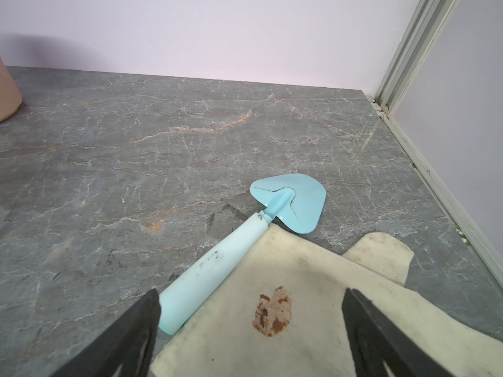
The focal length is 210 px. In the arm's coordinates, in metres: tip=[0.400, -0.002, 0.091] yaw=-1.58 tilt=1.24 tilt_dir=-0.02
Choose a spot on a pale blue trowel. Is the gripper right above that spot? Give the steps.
Pale blue trowel: at (292, 195)
Spot straight below the gripper: (248, 338)
Gap right in the image ≈ 0.040 m
Gap up in the image ≈ 0.107 m
Image right, in the arm's axes = (cos(yaw), sin(yaw)) = (cos(-1.58), sin(-1.58)) = (-0.009, -1.000)
Image up, in the arm's axes = (-sin(yaw), cos(yaw)) = (1.000, -0.009)
Move = gap right × image right + gap up × image up = 0.040 × (-0.009, -1.000) + 0.107 × (1.000, -0.009) = (0.107, -0.041) m
New position = tip + move = (0.400, -0.002) + (0.107, -0.041) = (0.507, -0.043) m
Length of the move = √(0.107² + (-0.041)²) = 0.115 m
Lined up (within 0.02 m)? 0.115 ≥ 0.02, so no
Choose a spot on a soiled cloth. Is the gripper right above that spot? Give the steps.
Soiled cloth: at (290, 278)
Spot straight below the gripper: (248, 338)
Gap right in the image ≈ 0.033 m
Gap up in the image ≈ 0.037 m
Image right, in the arm's axes = (cos(yaw), sin(yaw)) = (cos(-1.58), sin(-1.58)) = (-0.009, -1.000)
Image up, in the arm's axes = (-sin(yaw), cos(yaw)) = (1.000, -0.009)
Move = gap right × image right + gap up × image up = 0.033 × (-0.009, -1.000) + 0.037 × (1.000, -0.009) = (0.037, -0.033) m
New position = tip + move = (0.400, -0.002) + (0.037, -0.033) = (0.437, -0.035) m
Length of the move = √(0.037² + (-0.033)²) = 0.050 m
Lined up (within 0.02 m)? 0.050 ≥ 0.02, so no
